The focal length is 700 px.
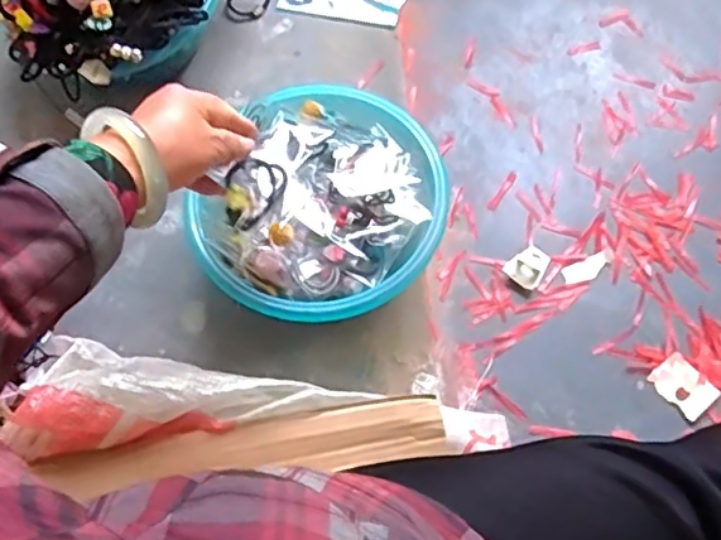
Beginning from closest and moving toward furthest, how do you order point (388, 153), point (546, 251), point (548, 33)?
point (388, 153), point (546, 251), point (548, 33)

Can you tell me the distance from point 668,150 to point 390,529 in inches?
28.18

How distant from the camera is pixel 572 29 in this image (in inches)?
39.69

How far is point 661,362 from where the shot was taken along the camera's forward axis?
80.7 centimetres

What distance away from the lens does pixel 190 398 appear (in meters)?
0.554

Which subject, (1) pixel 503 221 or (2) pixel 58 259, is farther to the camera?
(1) pixel 503 221

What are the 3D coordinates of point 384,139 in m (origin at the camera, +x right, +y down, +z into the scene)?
(0.022, -0.120, 0.641)

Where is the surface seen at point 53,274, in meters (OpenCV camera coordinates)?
(-0.161, 0.002, 0.375)

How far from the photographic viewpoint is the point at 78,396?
536 millimetres

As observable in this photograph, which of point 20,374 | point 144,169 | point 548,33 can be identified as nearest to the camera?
point 144,169

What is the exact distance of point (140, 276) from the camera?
671 millimetres

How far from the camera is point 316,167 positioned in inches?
23.92

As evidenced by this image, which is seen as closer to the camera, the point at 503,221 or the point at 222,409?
the point at 222,409

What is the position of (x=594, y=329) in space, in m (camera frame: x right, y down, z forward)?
(0.278, 0.071, 0.828)

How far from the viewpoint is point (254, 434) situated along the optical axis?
1.878ft

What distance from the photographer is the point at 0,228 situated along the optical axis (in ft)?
1.179

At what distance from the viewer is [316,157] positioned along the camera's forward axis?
0.610 meters

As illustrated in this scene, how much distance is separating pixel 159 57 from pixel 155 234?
17.2 cm

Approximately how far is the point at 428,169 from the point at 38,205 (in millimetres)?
339

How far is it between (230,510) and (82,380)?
22.0 centimetres

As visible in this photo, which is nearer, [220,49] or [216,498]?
[216,498]

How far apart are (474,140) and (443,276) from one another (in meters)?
0.204

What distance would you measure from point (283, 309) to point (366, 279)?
75 mm
